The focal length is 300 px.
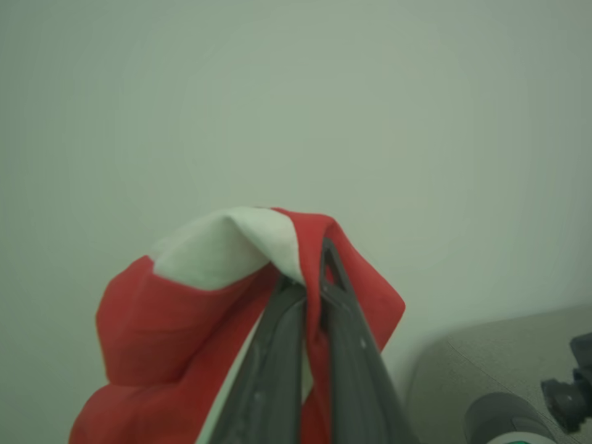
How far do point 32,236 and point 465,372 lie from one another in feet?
2.47

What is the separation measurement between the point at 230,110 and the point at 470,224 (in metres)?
0.55

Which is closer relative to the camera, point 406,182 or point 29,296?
point 29,296

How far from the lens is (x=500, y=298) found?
714mm

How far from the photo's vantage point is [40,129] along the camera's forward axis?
0.39 m

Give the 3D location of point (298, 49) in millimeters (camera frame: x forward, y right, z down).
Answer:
(463, 6, -267)

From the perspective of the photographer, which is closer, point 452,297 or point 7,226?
point 7,226

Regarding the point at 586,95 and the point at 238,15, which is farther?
the point at 586,95

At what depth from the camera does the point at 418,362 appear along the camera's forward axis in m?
0.67

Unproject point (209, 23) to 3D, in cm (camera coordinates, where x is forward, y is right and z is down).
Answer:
(42.1, -12.0, -27.7)

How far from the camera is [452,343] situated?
2.085 feet

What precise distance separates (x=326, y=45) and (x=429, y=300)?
1.803 feet

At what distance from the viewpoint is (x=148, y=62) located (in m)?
0.41

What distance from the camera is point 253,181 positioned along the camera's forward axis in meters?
0.48

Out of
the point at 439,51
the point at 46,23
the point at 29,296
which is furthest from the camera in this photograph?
the point at 439,51

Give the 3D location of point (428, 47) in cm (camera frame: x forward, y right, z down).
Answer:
(52.4, 24.0, -31.5)

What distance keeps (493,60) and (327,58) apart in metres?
0.36

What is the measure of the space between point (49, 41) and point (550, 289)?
3.850ft

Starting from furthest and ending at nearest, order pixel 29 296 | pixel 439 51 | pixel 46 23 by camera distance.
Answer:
pixel 439 51 > pixel 29 296 > pixel 46 23

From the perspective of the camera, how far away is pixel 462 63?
549mm

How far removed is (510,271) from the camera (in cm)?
70.5

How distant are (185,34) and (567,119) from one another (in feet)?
2.54

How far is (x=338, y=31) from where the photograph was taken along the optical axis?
0.47 metres
